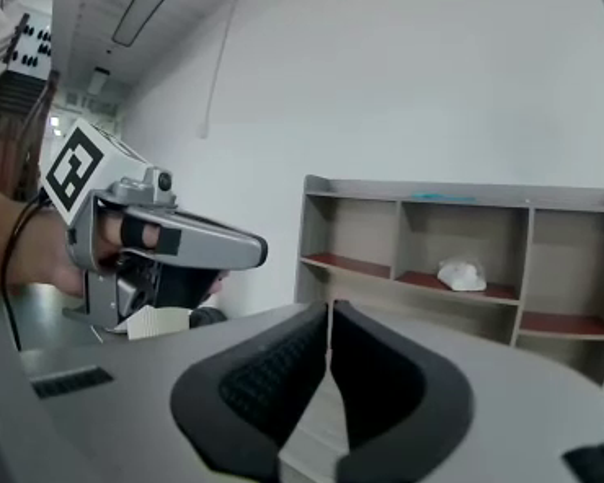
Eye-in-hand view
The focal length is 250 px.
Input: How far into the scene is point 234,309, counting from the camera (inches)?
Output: approximately 50.6in
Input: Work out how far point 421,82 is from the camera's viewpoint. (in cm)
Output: approximately 60.8cm
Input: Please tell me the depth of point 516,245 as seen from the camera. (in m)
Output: approximately 0.505m
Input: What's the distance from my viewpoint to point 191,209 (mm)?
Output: approximately 1533mm
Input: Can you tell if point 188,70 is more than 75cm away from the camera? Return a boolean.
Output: true
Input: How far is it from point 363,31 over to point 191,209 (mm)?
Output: approximately 1380mm
